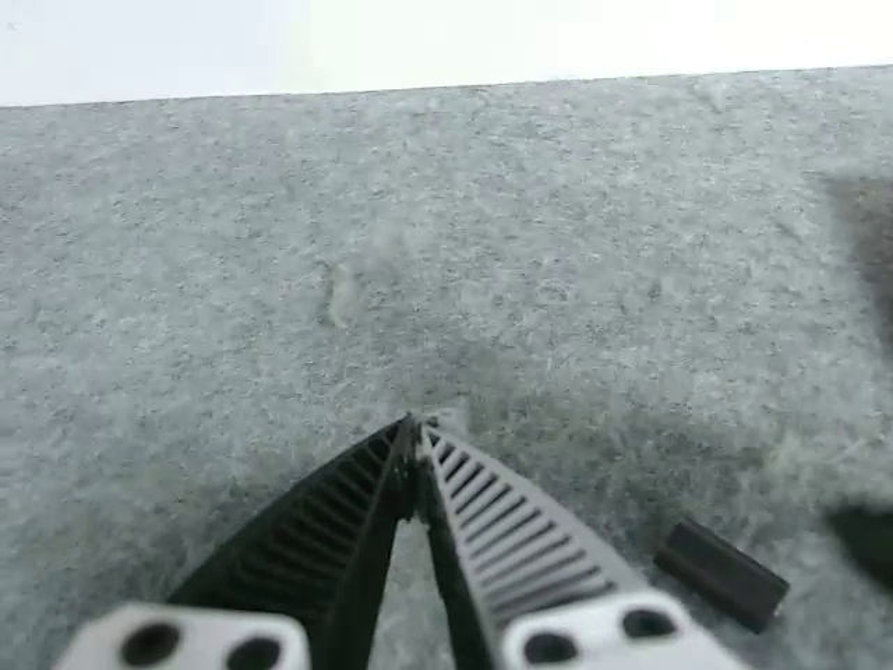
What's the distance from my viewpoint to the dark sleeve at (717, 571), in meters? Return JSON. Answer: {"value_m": 0.180}
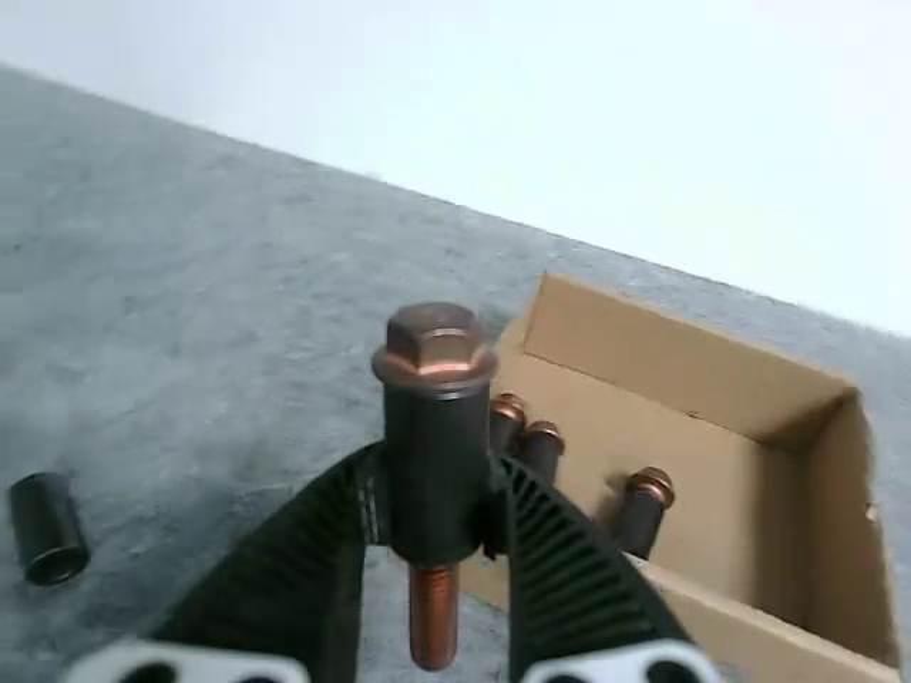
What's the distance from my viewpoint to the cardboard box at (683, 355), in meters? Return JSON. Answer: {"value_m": 0.309}
